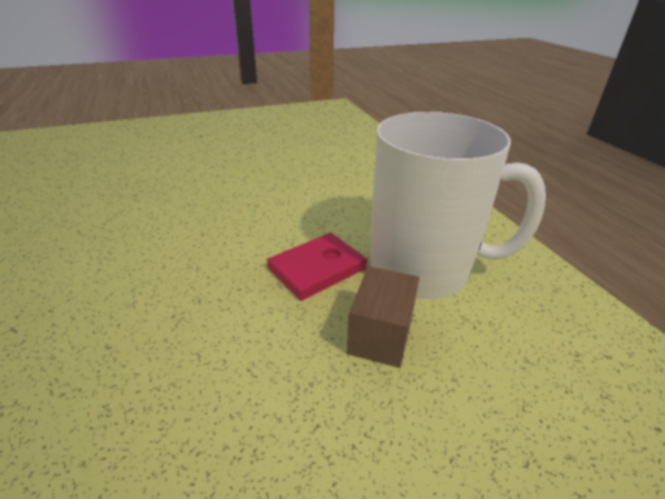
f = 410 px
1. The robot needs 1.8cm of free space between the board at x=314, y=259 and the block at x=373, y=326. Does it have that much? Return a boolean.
True
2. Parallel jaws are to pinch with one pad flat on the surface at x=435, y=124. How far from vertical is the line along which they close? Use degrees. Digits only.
90
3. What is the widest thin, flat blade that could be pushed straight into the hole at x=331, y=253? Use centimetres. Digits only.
1.4
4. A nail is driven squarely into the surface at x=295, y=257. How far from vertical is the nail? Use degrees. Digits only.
0
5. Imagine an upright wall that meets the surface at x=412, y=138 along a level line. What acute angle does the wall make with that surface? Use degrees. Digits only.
0
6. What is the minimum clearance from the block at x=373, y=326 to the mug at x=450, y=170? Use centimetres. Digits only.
1.7
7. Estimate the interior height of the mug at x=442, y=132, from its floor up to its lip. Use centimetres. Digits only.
10.0
